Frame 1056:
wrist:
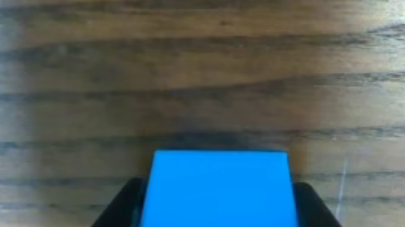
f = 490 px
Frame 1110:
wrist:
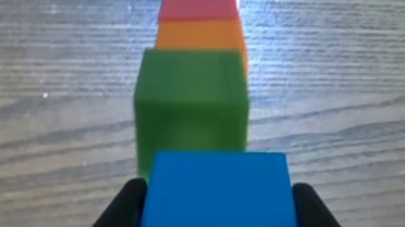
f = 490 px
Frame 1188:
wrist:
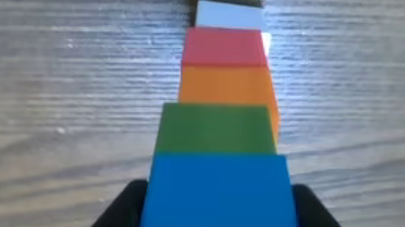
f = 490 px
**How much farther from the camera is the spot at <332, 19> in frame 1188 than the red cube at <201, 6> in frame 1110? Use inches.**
1.2 inches

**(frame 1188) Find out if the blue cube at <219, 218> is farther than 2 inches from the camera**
yes

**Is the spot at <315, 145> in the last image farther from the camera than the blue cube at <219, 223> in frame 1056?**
yes

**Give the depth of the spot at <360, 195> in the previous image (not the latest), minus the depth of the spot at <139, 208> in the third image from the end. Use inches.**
6.9 inches

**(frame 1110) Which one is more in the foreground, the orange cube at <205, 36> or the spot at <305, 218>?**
the spot at <305, 218>

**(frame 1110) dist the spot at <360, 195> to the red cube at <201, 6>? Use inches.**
5.9 inches

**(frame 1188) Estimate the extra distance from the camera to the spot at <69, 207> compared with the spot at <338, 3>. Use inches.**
2.1 inches

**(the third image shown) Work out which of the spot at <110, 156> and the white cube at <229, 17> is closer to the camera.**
the white cube at <229, 17>

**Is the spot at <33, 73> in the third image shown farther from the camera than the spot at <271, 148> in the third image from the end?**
yes

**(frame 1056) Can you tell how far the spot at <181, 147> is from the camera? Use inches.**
3.8 inches

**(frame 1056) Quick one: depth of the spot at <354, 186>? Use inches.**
3.9 inches

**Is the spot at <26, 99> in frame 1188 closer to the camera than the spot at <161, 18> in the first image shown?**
no

